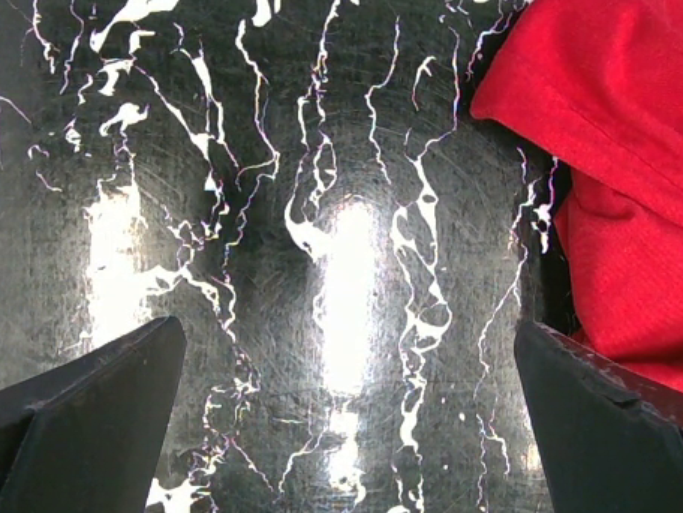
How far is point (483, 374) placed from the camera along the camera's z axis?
1.042 feet

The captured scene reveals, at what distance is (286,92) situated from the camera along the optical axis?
281 mm

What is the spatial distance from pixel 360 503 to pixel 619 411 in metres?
0.25

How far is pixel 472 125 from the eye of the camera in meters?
0.30

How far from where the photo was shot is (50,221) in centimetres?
26.8

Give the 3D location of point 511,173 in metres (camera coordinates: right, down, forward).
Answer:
(0.090, -0.044, 0.307)

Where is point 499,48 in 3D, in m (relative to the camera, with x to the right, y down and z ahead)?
(0.076, -0.100, 0.279)

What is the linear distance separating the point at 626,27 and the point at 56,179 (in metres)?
0.27

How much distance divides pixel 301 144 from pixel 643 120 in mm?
162

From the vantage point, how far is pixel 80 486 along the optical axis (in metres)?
0.10

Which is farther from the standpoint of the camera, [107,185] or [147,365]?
[107,185]

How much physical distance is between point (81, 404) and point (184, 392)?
0.659 ft

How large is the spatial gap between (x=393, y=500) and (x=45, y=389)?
0.848 ft

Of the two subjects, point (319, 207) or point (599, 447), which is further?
point (319, 207)

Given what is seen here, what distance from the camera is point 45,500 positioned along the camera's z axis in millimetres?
85

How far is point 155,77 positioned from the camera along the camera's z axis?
0.27m

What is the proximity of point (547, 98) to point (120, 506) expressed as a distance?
0.801 feet

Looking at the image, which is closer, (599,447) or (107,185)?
(599,447)

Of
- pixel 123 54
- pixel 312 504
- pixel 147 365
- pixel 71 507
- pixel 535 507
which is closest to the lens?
pixel 71 507

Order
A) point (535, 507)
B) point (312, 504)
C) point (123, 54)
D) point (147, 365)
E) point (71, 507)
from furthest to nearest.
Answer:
point (535, 507) > point (312, 504) > point (123, 54) > point (147, 365) > point (71, 507)

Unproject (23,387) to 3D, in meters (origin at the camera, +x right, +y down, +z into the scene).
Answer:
(-0.052, 0.022, 0.097)

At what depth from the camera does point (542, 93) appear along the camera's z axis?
27.1 centimetres

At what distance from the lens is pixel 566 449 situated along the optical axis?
116 millimetres
